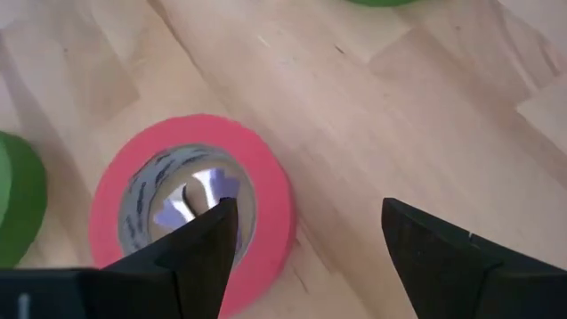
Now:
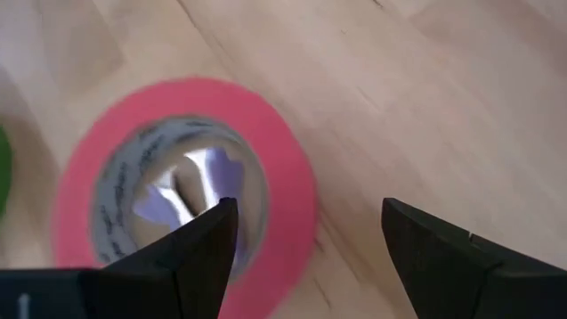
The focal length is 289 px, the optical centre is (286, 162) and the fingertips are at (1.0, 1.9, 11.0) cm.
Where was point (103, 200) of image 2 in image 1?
[128, 212]
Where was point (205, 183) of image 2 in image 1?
[208, 197]
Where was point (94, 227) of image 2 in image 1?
[122, 234]
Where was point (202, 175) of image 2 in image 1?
[206, 190]
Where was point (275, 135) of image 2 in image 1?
[261, 159]
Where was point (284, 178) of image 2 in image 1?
[269, 192]
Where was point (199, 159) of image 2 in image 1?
[203, 178]
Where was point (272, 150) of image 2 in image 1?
[259, 170]
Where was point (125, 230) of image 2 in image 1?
[145, 235]
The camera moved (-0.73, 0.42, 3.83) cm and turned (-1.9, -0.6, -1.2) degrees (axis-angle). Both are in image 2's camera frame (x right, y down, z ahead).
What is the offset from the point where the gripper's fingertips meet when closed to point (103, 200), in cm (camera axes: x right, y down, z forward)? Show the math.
In image 1: (128, 212)
Lens distortion: small
With the camera's turn undone = (128, 212) rotated by (1.9, 0.6, 1.2) degrees = (132, 199)
Shift in x = 132 - 103 = 29 px
Pixels from centre = 132 - 286 = -154 px
Depth = (focal length * move right - pixels from centre * move ahead) / shift = (289 * (-0.73) - (-154) * 3.83) / 29 = (-210.97 - (-589.82)) / 29 = 378.85 / 29 = 13.1 cm
Right of the camera = (x - centre x) * depth / focal length = (103 - 286) * 13.1 / 289 = -8.3 cm
Down from the camera = (y - centre y) * depth / focal length = (200 - 162) * 13.1 / 289 = 1.7 cm
Offset = (right, down, depth) - fingertips = (-8.3, 1.7, 13.1) - (1.0, 1.9, 11.0) = (-9.3, -0.2, 2.1) cm
Is that point where the fingertips would close? no
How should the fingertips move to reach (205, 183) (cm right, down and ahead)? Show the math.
In image 1: (208, 197)
Lens distortion: small
With the camera's turn undone = (208, 197) rotated by (1.9, 0.6, 1.2) degrees = (211, 186)
Shift in x = 211 - 205 = 6 px, too small to triangulate
Depth ~ 14.2 cm
Right of the camera = (x - centre x) * depth / focal length = (205 - 286) * 14.2 / 289 = -4.0 cm
Down from the camera = (y - centre y) * depth / focal length = (183 - 162) * 14.2 / 289 = 1.0 cm
Offset = (right, down, depth) - fingertips = (-4.0, 1.0, 14.2) - (1.0, 1.9, 11.0) = (-5.0, -0.9, 3.2) cm
Is that point where the fingertips would close? no
